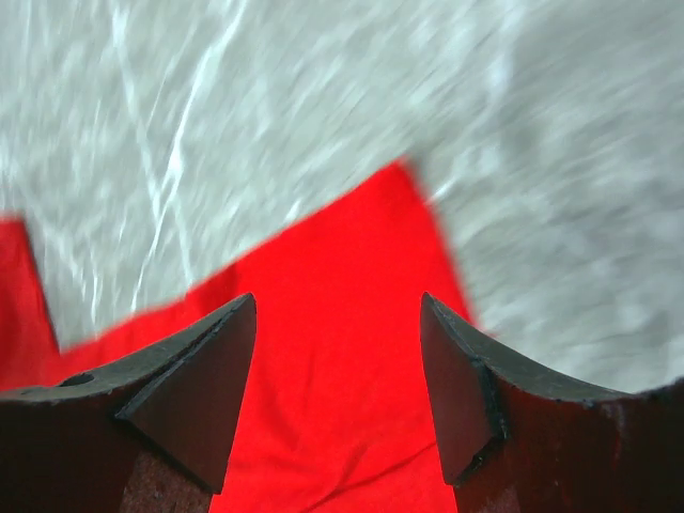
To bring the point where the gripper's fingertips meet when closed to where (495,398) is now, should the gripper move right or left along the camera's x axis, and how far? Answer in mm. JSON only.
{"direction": "right", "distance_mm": 30}

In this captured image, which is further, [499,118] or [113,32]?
[113,32]

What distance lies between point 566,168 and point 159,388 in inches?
8.24

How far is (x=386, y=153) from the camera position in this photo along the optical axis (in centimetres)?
24.5

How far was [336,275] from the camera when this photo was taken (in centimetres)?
26.1

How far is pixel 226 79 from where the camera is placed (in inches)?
11.11

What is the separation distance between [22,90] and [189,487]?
41.3cm

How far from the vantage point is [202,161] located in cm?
29.4

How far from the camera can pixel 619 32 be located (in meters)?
0.20

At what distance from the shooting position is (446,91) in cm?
23.1

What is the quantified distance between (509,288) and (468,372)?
153 millimetres

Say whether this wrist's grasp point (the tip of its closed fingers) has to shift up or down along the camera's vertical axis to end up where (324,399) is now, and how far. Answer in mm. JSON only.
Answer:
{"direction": "down", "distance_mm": 74}

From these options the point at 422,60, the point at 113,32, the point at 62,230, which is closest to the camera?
the point at 422,60

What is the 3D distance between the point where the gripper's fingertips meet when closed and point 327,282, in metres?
0.12

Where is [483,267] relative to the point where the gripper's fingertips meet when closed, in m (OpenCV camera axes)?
(0.078, -0.011, 0.081)

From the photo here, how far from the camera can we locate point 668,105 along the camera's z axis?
194mm

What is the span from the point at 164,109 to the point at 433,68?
0.20m

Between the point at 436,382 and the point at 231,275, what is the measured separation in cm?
20.4

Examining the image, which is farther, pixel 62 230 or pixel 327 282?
pixel 62 230

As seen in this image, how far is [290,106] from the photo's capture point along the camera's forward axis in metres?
0.27

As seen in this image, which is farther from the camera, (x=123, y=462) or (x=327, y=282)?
(x=327, y=282)

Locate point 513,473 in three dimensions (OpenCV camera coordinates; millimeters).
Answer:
(25, 34, 64)

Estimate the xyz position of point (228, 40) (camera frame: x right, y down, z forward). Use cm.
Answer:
(-8.2, -14.4, 27.9)

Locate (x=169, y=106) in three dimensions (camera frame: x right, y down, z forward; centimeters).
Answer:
(-13.1, -10.7, 30.1)

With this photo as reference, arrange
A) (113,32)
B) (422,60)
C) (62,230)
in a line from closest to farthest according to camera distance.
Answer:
(422,60), (113,32), (62,230)

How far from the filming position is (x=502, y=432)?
6.6 cm

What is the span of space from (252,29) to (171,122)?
0.290 ft
